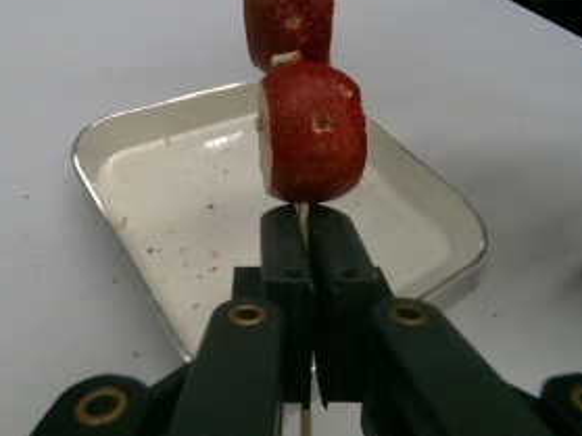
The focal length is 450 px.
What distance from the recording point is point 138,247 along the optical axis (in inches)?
7.25

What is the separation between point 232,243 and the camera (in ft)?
0.641

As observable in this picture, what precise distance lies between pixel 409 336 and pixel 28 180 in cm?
19.5

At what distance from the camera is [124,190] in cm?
20.3

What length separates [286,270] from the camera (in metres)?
0.080

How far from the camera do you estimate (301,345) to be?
0.258ft

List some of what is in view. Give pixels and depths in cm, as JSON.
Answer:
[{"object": "thin skewer", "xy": [303, 215], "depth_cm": 10.1}]

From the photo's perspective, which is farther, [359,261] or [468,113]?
[468,113]

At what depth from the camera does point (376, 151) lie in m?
0.249

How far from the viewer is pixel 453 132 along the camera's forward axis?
0.970 ft

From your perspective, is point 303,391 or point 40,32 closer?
point 303,391

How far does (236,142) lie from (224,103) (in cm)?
2.5

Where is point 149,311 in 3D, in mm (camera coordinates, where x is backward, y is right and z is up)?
(-169, -54, -36)

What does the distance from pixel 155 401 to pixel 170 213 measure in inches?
5.73

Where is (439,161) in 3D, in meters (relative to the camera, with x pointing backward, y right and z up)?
(-0.272, 0.086, 0.033)

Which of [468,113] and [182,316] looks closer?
[182,316]

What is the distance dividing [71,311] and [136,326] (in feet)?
0.081

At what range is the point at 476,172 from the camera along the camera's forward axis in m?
0.272
